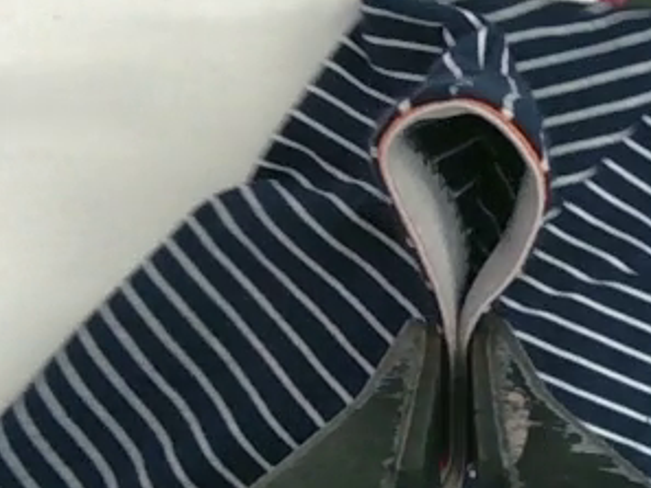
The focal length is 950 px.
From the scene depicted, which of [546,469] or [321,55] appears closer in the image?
[546,469]

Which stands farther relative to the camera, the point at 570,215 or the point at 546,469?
the point at 570,215

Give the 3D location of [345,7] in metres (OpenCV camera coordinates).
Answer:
(0.005, -0.052, 0.209)

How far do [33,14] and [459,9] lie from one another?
95 millimetres

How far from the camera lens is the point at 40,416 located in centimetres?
21.6

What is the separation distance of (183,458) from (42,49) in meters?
0.095

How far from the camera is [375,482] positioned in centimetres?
8.5

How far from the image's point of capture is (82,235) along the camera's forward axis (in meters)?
0.221

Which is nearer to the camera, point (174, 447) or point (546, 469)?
point (546, 469)

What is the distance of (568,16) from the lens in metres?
0.189

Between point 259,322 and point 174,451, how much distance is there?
0.033 meters

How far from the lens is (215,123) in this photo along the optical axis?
0.704ft

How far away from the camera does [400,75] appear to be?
200mm

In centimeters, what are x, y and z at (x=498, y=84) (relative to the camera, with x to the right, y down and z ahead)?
(2.9, -2.7, 15.5)

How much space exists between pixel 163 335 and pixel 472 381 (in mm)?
102

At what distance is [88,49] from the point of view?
21.8cm

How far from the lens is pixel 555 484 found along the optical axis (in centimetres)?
8.1

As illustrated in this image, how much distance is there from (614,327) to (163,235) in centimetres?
10.1

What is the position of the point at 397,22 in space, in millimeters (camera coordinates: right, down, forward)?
(16, -47, 199)

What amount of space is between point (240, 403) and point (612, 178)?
3.58 inches

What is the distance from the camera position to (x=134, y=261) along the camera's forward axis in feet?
0.720
